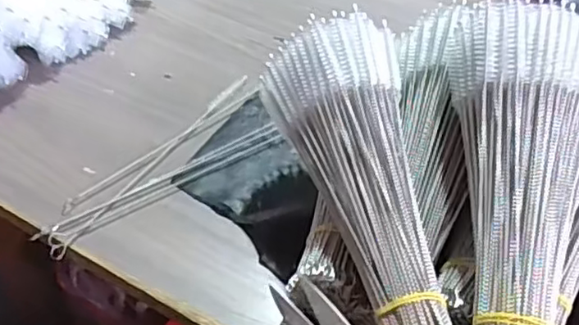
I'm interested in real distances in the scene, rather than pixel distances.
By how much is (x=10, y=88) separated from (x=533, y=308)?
0.449 meters

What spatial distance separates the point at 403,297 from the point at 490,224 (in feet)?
0.212

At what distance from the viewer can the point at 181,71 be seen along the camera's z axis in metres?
0.587

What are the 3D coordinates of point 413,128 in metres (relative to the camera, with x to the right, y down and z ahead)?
(0.083, -0.022, 0.420)

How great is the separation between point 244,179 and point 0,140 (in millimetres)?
199

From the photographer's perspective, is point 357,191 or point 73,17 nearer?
point 357,191

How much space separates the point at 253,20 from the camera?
2.180 ft

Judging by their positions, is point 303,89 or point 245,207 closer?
point 303,89

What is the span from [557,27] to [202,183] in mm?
263

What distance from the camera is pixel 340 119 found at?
1.259 ft

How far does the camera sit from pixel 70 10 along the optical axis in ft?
1.857

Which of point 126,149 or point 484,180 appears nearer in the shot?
point 484,180

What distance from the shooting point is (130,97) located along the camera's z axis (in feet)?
1.809

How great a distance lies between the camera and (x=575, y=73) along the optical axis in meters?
0.361

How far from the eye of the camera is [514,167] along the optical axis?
0.345 metres

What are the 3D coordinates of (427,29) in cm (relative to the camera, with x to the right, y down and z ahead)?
(10.0, -9.6, 45.7)

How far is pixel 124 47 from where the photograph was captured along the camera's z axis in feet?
2.002

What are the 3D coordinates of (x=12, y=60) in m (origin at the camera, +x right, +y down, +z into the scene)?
(-0.232, -0.086, 0.538)

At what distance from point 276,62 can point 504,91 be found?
149 mm

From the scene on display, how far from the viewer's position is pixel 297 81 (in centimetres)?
40.8

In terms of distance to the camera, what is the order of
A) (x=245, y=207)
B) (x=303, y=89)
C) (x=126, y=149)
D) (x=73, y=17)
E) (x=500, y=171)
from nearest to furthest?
(x=500, y=171) < (x=303, y=89) < (x=245, y=207) < (x=126, y=149) < (x=73, y=17)

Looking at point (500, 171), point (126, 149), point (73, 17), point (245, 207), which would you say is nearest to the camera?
point (500, 171)

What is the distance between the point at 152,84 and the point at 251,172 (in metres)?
0.147
